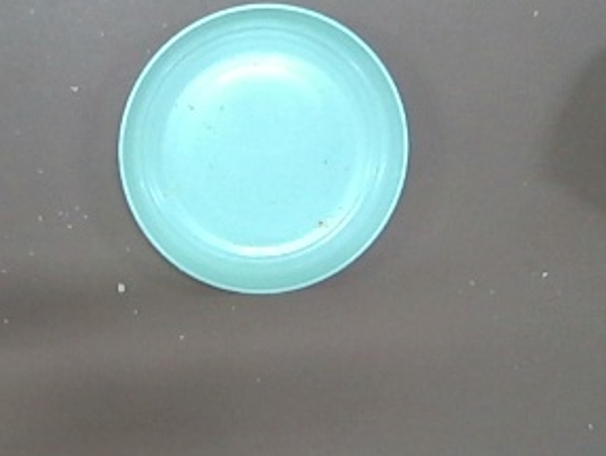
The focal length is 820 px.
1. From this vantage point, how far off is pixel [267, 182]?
About 58.4 cm.
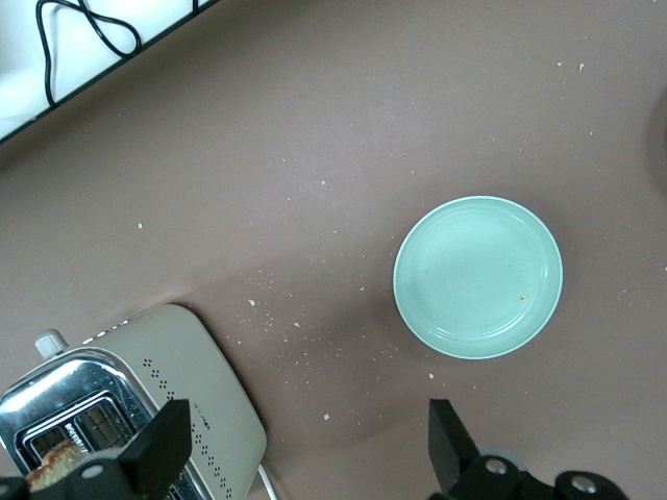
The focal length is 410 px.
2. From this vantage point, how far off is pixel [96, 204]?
About 52.5 cm.
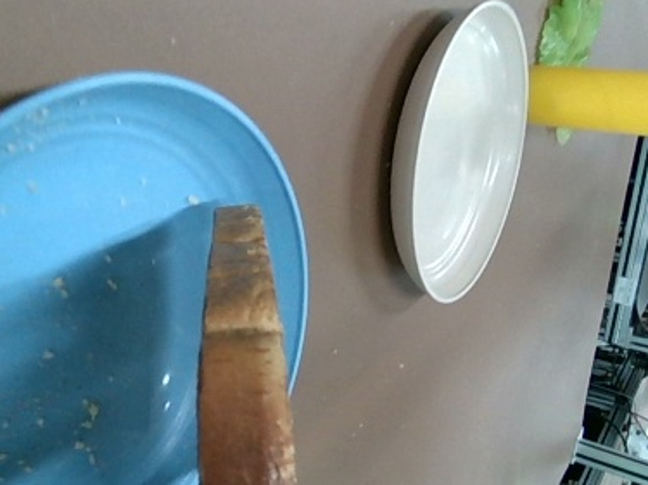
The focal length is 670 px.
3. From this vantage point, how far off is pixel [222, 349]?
About 14.3 cm.
